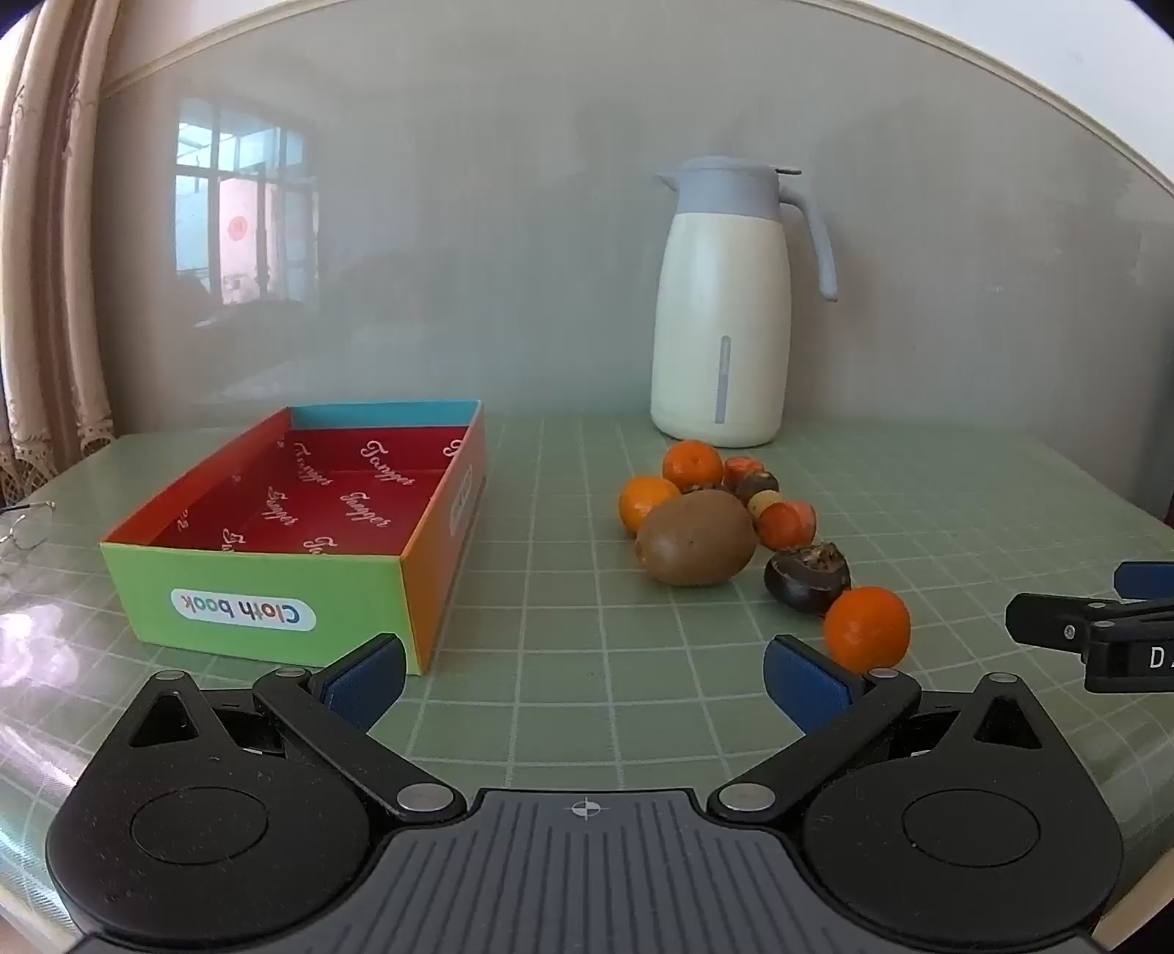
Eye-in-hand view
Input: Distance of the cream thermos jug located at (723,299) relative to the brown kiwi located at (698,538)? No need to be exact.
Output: Roughly 10 in in a straight line.
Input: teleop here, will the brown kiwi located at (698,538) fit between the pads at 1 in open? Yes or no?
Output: No
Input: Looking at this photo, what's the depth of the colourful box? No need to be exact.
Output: About 12 in from the camera.
